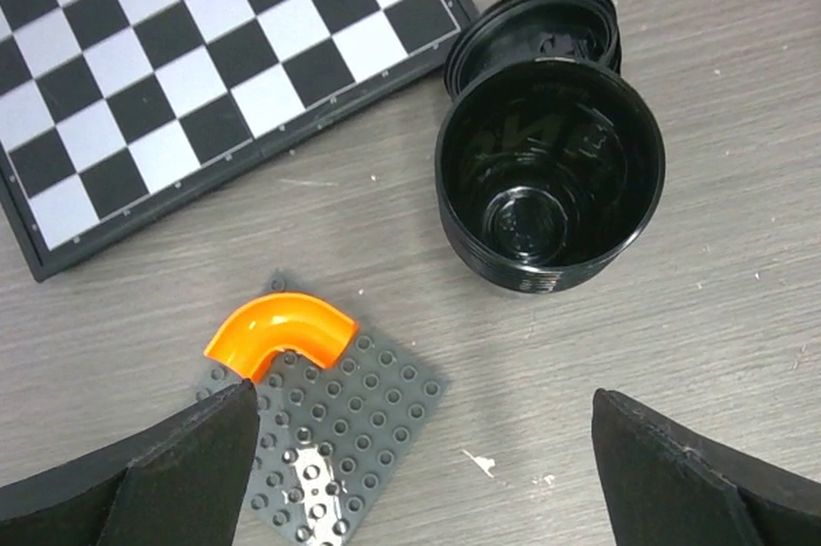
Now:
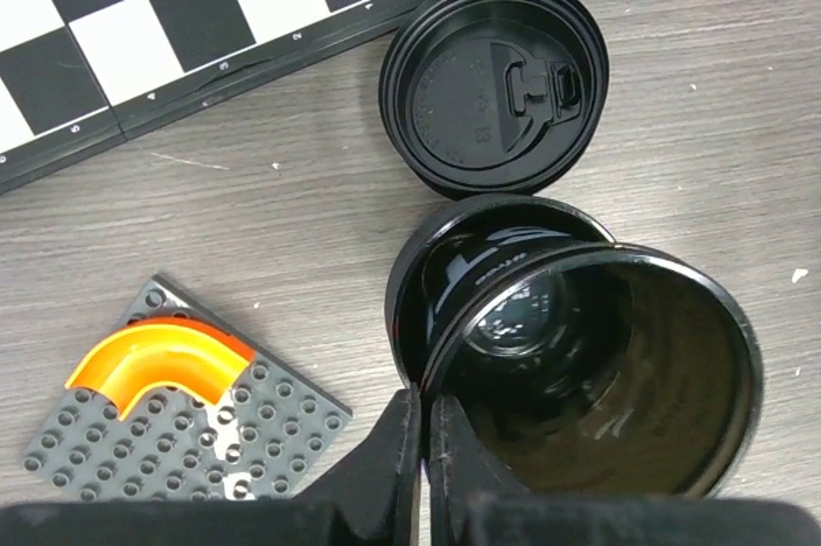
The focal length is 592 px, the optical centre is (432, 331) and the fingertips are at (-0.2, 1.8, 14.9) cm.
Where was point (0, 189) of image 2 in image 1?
[174, 205]
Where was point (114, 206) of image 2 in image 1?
[252, 222]
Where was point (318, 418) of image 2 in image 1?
[418, 386]
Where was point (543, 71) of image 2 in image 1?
[569, 41]
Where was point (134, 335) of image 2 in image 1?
[257, 306]
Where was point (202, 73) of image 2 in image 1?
[318, 107]
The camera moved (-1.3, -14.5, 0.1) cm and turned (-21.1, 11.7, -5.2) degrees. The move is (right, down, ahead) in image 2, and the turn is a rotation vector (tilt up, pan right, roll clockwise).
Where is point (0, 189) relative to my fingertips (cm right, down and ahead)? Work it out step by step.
In image 1: (174, 205)
Lens distortion: small
Without the rotation = (174, 205) rotated by (21.1, -11.7, 5.2) degrees = (-29, -135)
Disparity in y = -135 - 189 = -324 px
Pixels from centre = -135 - 331 = -466 px
Depth = (focal length * move down - pixels from centre * move ahead) / disparity = (592 * (-14.5) - (-466) * 0.1) / (-324) = (-8584 - (-46.6)) / (-324) = -8537.4 / (-324) = 26.3 cm
Right of the camera ≈ -19.5 cm
Down from the camera ≈ -6.4 cm
From the fingertips = (right, down, depth) - fingertips = (-19.5, -6.4, 26.3) - (-0.2, 1.8, 14.9) = (-19.3, -8.2, 11.4) cm
Between the fingers? no
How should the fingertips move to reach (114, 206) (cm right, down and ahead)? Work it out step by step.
In image 1: (252, 222)
Lens distortion: small
Without the rotation = (252, 222) rotated by (21.1, -11.7, 5.2) degrees = (88, -87)
Disparity in y = -87 - 206 = -293 px
Pixels from centre = -87 - 331 = -418 px
Depth = (focal length * move down - pixels from centre * move ahead) / disparity = (592 * (-14.5) - (-418) * 0.1) / (-293) = (-8584 - (-41.8)) / (-293) = -8542.2 / (-293) = 29.2 cm
Right of the camera ≈ -15.9 cm
Down from the camera ≈ -6.2 cm
From the fingertips = (right, down, depth) - fingertips = (-15.9, -6.2, 29.2) - (-0.2, 1.8, 14.9) = (-15.7, -8.0, 14.3) cm
Between the fingers? no
